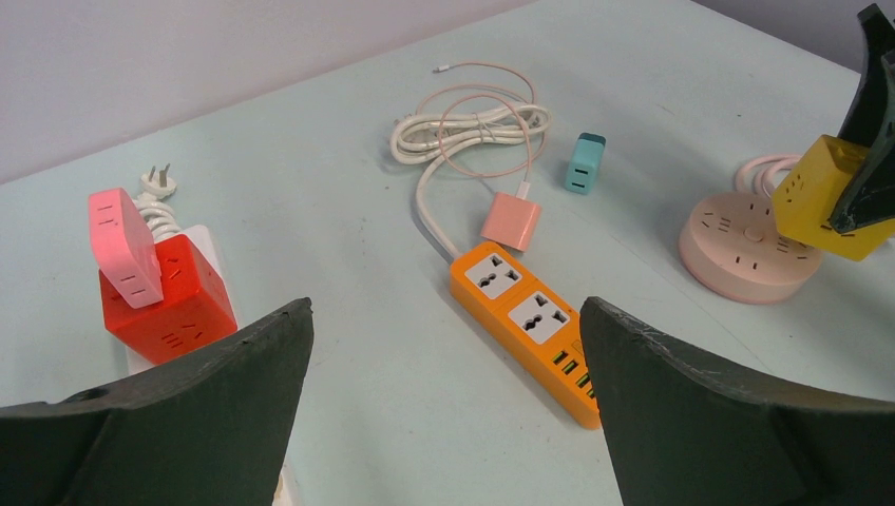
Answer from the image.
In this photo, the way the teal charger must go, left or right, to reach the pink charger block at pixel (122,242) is left.
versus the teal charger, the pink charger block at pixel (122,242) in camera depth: closer
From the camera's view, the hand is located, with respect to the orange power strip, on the left.
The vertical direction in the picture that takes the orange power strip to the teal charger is up.
